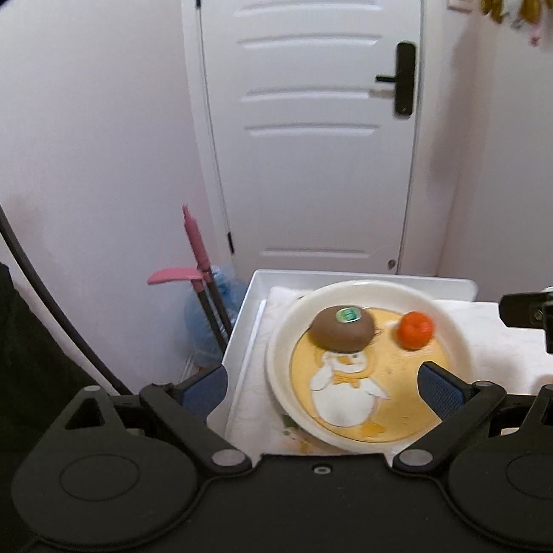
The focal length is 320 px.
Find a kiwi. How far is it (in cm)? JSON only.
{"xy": [344, 329], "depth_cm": 29.6}
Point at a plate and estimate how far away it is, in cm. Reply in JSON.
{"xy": [370, 294], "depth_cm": 35.4}
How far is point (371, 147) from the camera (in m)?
1.046
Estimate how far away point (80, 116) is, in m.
0.449
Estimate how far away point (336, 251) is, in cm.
137.2
